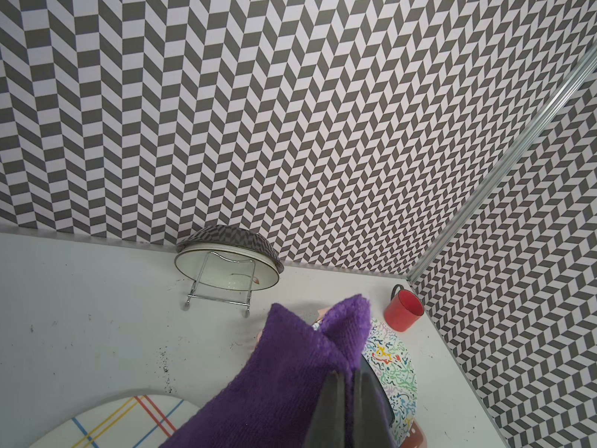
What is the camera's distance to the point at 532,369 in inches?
22.81

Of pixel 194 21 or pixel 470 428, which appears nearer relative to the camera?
pixel 194 21

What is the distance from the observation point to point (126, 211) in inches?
21.64

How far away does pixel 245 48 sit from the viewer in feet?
1.40

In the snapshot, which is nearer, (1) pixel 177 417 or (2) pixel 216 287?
(1) pixel 177 417

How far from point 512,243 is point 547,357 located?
28.3 centimetres

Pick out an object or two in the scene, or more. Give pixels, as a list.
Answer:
- cloth (280, 387)

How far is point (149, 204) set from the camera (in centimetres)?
55.2

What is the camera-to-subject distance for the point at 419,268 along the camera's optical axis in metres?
0.91

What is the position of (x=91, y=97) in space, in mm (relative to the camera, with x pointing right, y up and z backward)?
(-316, 183, -429)

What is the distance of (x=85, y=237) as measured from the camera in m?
0.56

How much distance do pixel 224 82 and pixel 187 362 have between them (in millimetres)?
458

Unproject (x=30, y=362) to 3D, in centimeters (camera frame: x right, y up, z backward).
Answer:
(-38.1, -18.5, -39.3)

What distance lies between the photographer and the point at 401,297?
28.69 inches

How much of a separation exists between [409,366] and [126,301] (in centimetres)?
58.6

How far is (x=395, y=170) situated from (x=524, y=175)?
39.2 cm

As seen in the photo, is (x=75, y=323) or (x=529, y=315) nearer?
(x=75, y=323)

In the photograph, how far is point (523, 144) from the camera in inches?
25.82
